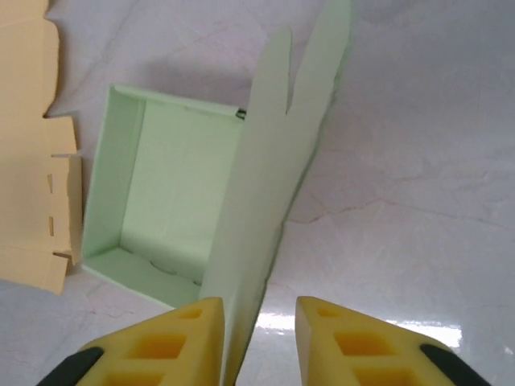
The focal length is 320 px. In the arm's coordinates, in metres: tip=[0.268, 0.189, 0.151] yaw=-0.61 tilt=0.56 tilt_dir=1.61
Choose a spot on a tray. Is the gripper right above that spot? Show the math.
Tray: pixel (170, 193)
Going straight down, the gripper lands at: (328, 238)
Error right in the image ≈ -0.133 m
Error up in the image ≈ 0.034 m
Image right, in the arm's axes = (cos(yaw), sin(yaw)) = (cos(-0.61), sin(-0.61)) = (0.820, -0.573)
Image up, in the arm's axes = (-sin(yaw), cos(yaw)) = (0.573, 0.820)
Move = error right × image right + error up × image up = -0.133 × (0.820, -0.573) + 0.034 × (0.573, 0.820) = (-0.090, 0.104) m
Target = tip + move = (0.268, 0.189) + (-0.090, 0.104) = (0.178, 0.293) m
Length of the move = √((-0.090)² + 0.104²) = 0.138 m
Lined up (within 0.02 m)? 0.138 ≥ 0.02, so no
